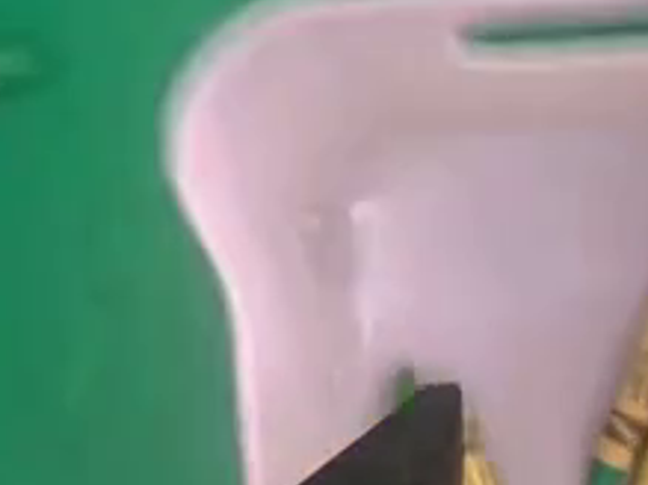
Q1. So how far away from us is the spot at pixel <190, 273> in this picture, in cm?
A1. 21.8

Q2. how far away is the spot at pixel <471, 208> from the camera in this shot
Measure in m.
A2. 0.207

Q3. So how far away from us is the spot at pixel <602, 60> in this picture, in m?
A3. 0.161

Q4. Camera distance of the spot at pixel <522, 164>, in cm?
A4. 20.5

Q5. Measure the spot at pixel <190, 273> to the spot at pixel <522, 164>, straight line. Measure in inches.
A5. 3.0

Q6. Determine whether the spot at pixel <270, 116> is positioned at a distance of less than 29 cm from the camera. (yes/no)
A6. yes

